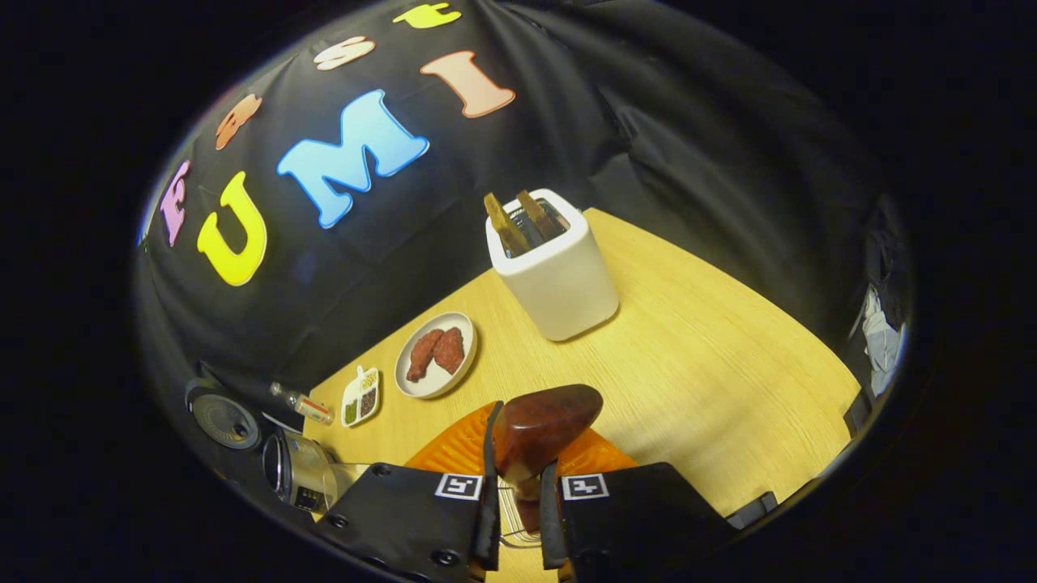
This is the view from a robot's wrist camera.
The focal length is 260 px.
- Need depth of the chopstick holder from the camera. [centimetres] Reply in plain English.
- It's about 29.2 centimeters away.
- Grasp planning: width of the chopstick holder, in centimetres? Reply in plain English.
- Something like 11.8 centimeters.
